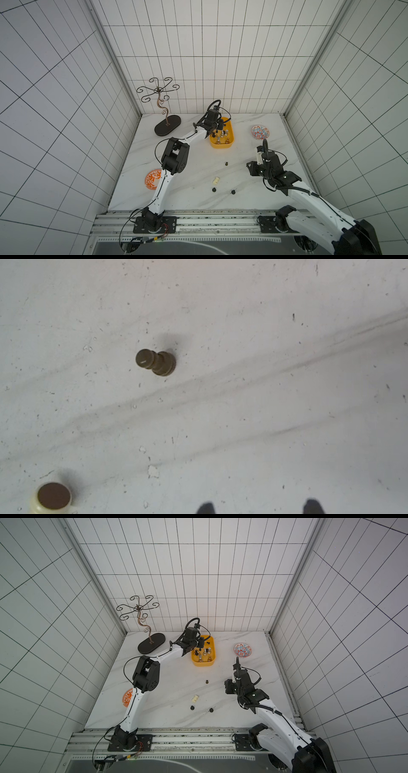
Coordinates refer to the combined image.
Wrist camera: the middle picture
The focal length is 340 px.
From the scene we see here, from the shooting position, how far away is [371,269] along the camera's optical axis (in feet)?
0.600

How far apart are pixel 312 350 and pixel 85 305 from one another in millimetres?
187

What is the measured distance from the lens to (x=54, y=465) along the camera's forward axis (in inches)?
10.89

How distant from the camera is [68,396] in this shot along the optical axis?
280mm

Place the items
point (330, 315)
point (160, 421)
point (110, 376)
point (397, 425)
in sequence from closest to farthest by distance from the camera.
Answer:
point (397, 425) → point (330, 315) → point (160, 421) → point (110, 376)

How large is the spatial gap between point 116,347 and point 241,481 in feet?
0.426

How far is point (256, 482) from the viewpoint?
0.668 feet

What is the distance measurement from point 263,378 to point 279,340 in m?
0.024

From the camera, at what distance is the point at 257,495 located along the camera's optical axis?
0.203 m

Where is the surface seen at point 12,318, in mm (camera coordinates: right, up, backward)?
(-165, 59, -324)

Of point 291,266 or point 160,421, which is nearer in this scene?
point 291,266

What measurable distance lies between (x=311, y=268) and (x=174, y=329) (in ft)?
0.335

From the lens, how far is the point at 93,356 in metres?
0.274

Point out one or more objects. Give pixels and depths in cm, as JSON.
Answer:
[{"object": "brown pawn", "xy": [156, 361], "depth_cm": 22.5}]

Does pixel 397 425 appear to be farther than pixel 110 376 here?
No

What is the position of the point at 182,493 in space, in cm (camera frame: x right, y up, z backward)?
(-1.1, -5.9, -22.5)

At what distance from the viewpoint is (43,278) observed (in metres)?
0.314

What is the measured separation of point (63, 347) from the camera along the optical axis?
0.289 metres
